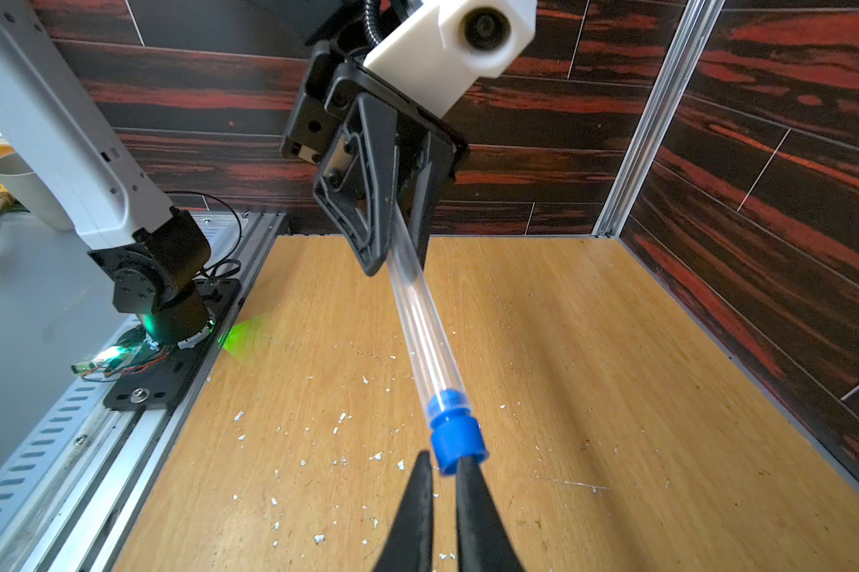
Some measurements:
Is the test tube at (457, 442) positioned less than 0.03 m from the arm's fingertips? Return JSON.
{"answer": true}
